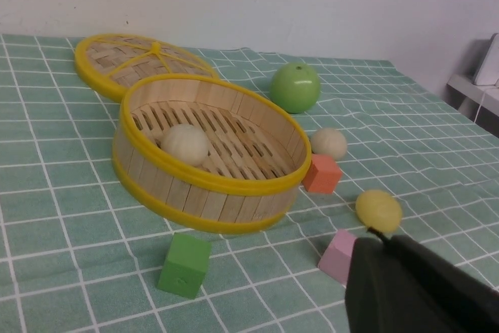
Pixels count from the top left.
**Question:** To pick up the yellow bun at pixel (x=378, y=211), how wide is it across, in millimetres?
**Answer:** roughly 53 millimetres

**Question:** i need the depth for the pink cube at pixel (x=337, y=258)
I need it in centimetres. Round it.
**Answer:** roughly 43 centimetres

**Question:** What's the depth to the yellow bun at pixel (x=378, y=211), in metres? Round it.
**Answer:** roughly 0.51 metres

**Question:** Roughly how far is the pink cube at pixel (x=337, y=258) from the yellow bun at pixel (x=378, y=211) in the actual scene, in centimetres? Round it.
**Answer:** roughly 11 centimetres

